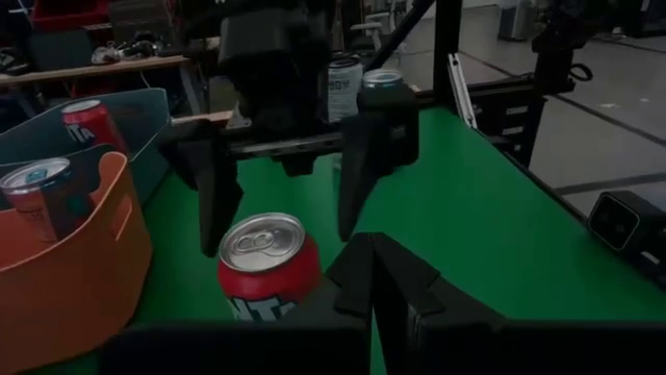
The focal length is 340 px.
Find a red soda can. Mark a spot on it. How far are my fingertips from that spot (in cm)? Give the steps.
Where the fingertips would meet: at (366, 249), depth ≈ 11.0 cm
Red soda can: at (269, 269), depth ≈ 19.0 cm
Forward = object depth - fingertip depth = 19.0 - 11.0 = 8.0 cm
Right of the fingertips ≈ -4.7 cm
Down from the fingertips ≈ 2.5 cm
Straight-line distance = √(forward² + right² + down²) = √(8.0² + (-4.7)² + 2.5²) = 9.6 cm
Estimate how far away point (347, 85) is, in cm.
43.5
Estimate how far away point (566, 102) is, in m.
2.738
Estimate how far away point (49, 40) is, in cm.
214.9
